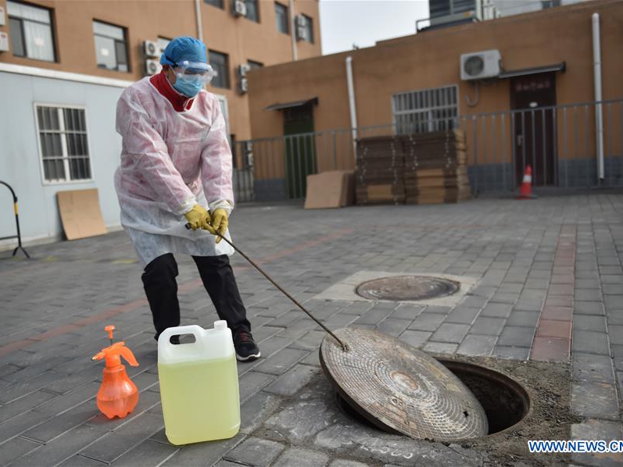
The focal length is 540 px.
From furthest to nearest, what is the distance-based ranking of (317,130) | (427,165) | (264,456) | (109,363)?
1. (317,130)
2. (427,165)
3. (109,363)
4. (264,456)

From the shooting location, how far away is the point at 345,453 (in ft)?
6.75

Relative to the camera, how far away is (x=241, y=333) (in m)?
3.17

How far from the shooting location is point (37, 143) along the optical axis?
9.90 metres

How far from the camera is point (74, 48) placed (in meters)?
18.0

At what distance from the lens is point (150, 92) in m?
2.98

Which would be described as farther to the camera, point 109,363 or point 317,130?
point 317,130

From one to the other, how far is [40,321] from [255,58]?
23779 mm

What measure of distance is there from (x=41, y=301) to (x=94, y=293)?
47 cm

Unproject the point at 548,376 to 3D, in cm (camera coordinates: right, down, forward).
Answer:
(115, 70, 267)

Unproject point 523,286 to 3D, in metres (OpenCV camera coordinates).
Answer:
(1.73, 0.44, 4.45)

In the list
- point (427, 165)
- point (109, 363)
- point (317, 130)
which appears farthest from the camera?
point (317, 130)

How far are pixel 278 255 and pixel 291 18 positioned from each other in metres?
24.6

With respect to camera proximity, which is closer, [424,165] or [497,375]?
[497,375]

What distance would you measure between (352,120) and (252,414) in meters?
14.2

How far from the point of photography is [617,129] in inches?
506

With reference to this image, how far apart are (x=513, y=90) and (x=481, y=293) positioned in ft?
37.3

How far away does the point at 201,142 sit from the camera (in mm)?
3154

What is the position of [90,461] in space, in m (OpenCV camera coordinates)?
(-0.87, 0.90, 2.11)

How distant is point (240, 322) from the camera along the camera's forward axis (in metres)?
3.20

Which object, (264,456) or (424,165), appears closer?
(264,456)

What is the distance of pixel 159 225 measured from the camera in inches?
120

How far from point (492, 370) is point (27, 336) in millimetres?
3180
